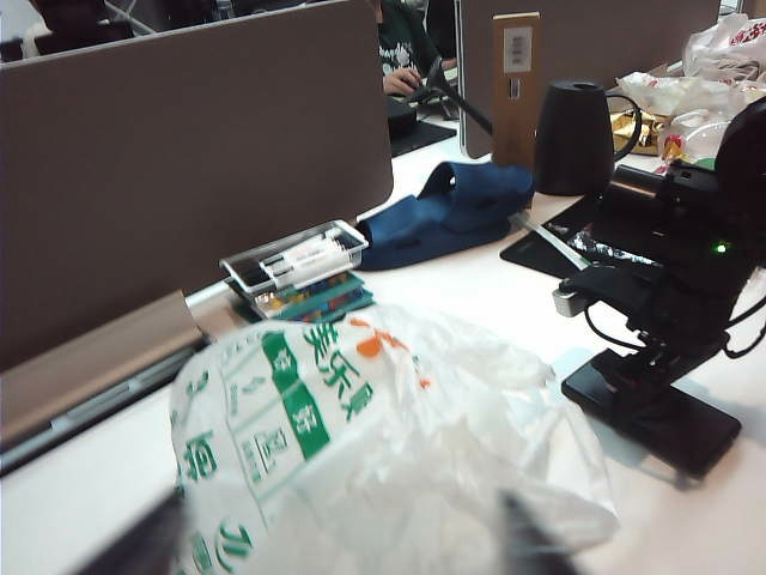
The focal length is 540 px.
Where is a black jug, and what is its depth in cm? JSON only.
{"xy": [575, 137], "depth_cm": 90.8}
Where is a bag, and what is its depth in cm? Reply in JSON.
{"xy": [407, 437], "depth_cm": 26.0}
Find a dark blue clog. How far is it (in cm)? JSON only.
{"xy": [449, 210], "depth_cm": 79.2}
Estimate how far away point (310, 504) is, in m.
0.29
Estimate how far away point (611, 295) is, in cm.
46.3
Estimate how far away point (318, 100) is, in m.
0.80
